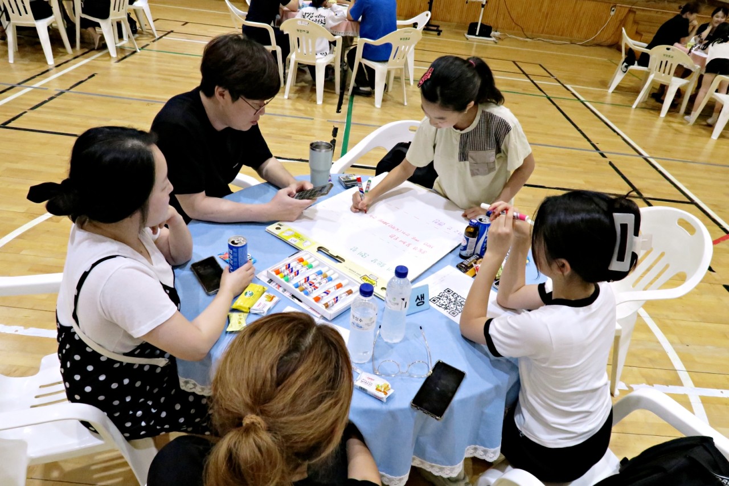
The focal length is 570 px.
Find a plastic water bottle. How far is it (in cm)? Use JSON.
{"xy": [362, 325], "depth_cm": 131.2}
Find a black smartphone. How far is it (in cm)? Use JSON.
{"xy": [438, 389], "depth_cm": 131.0}
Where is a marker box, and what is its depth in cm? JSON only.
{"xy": [320, 289], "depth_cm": 153.1}
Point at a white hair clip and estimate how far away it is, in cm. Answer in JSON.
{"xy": [627, 241], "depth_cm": 127.9}
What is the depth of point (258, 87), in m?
1.73
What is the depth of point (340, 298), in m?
1.51
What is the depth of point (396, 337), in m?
1.42
